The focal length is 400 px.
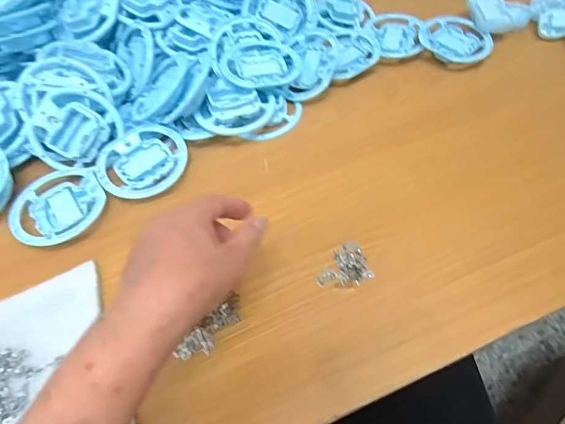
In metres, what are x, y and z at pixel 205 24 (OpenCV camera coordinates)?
(-0.108, -0.269, 0.594)

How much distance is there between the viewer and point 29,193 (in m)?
0.512

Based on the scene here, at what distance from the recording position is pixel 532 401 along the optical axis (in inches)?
37.66

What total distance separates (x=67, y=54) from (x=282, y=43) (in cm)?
28.0

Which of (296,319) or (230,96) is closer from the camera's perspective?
(296,319)

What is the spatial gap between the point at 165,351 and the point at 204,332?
0.158 m

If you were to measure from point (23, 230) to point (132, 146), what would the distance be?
0.154 meters

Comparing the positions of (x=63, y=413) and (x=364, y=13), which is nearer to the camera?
(x=63, y=413)

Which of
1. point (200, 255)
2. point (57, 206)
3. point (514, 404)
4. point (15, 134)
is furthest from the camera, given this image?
point (514, 404)

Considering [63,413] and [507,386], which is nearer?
[63,413]

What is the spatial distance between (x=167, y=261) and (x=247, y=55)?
0.395 meters

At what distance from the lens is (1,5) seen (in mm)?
596

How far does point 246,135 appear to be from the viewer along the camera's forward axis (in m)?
0.527

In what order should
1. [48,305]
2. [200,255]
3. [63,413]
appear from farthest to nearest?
[48,305] → [200,255] → [63,413]

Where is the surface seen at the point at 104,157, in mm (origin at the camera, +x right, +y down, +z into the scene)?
(-217, -67, 524)

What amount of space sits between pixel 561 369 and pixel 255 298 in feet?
3.220

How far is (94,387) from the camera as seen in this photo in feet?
0.734

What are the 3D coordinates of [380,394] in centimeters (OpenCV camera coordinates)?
(9.0, 16.7, 35.0)

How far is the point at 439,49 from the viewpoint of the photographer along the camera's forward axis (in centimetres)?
56.6

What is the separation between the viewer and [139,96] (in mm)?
577

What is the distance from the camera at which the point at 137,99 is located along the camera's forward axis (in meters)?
0.573

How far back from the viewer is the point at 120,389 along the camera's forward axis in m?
0.228

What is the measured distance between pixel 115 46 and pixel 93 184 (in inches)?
9.68
